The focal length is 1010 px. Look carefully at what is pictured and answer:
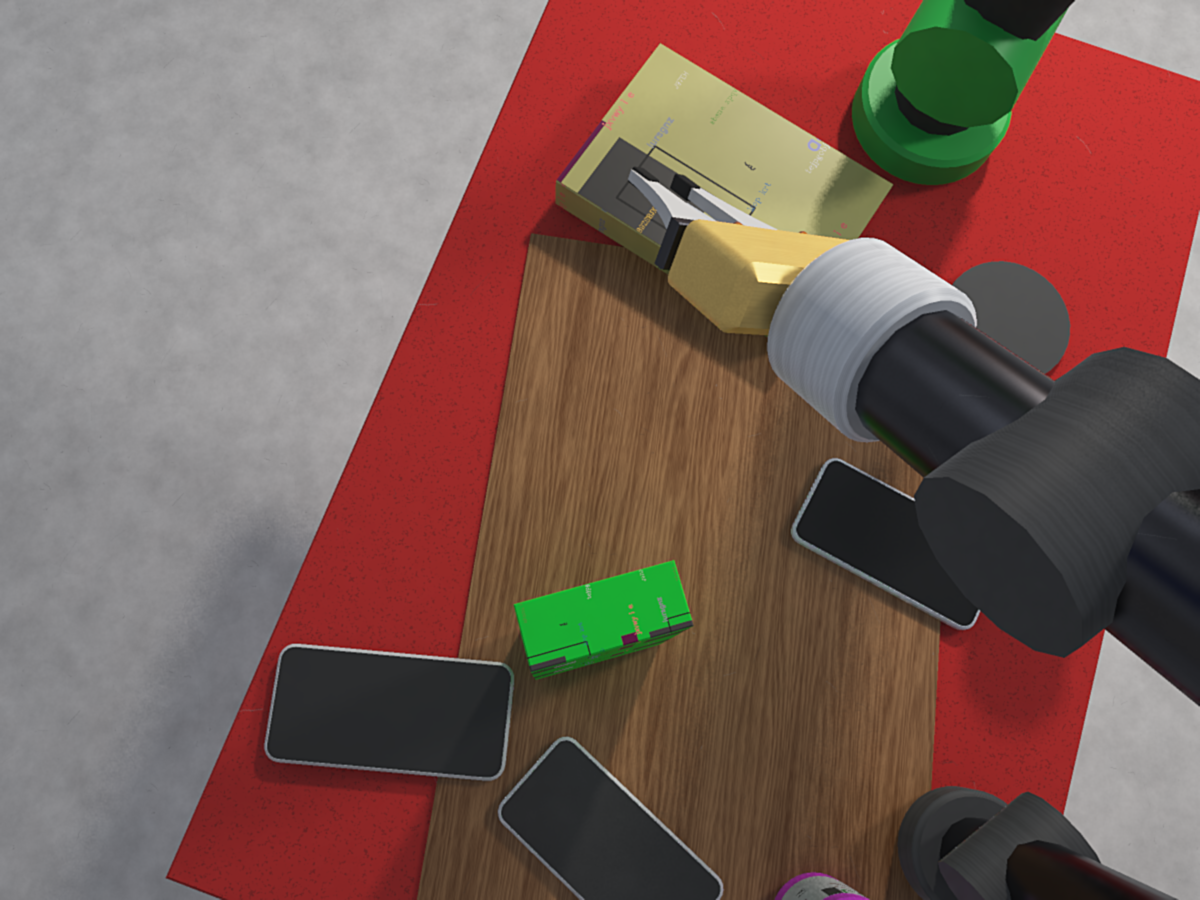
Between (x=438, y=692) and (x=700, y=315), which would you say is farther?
(x=700, y=315)

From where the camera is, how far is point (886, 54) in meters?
0.788

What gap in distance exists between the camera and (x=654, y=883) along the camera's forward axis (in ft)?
2.154

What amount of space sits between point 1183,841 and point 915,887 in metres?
1.109

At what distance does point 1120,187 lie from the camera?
0.809 metres

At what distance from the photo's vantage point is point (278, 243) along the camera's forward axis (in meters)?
1.663

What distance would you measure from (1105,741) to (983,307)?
1.048 metres

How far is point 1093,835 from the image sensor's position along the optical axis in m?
1.495

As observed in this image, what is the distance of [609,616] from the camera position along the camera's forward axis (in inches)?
21.05

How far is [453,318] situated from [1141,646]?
0.573 m

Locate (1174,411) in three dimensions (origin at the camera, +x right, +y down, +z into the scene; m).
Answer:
(0.150, -0.010, 0.264)

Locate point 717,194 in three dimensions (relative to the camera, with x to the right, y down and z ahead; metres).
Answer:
(0.087, -0.189, 0.750)

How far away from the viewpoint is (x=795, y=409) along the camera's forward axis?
748mm

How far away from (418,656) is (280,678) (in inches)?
3.63

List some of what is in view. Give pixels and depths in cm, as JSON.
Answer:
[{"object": "book", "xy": [716, 156], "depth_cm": 75.7}, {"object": "phone", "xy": [878, 541], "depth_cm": 71.9}]

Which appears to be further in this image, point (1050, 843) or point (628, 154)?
point (628, 154)

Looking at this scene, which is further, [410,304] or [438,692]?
[410,304]

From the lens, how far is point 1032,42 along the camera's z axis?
0.666 m
